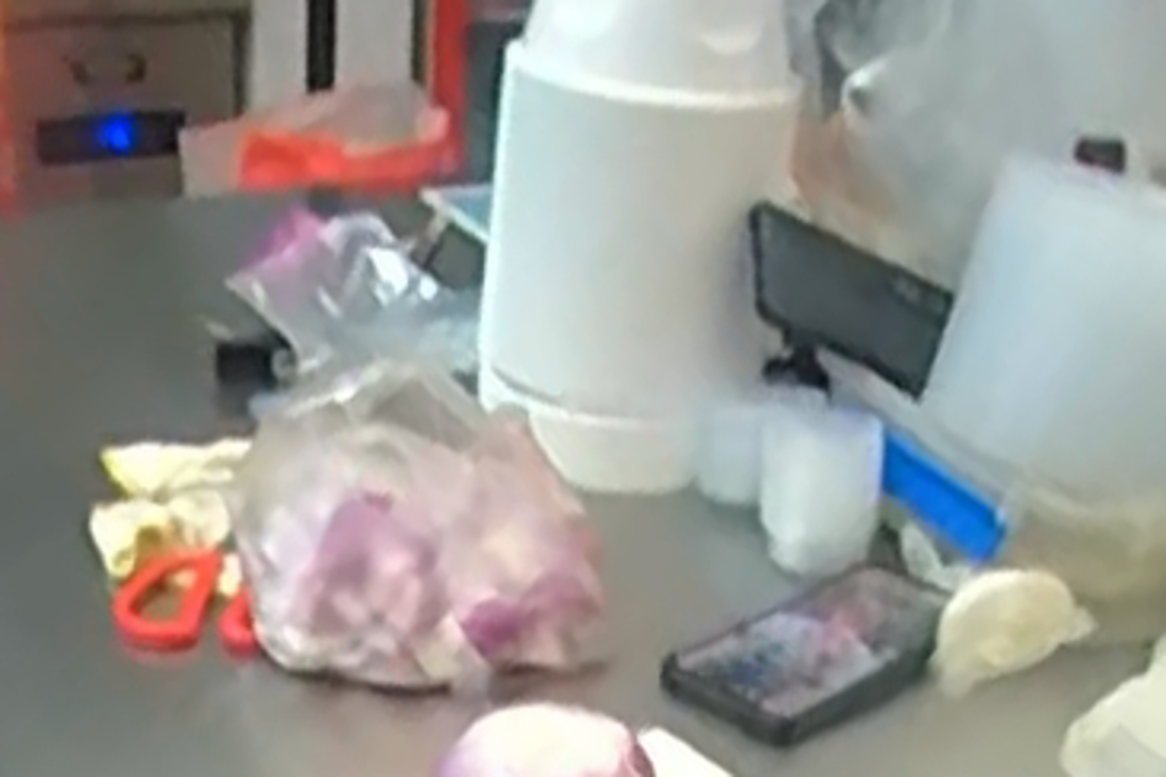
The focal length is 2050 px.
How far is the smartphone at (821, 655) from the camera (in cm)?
99.2
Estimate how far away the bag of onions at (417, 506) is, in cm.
101.1
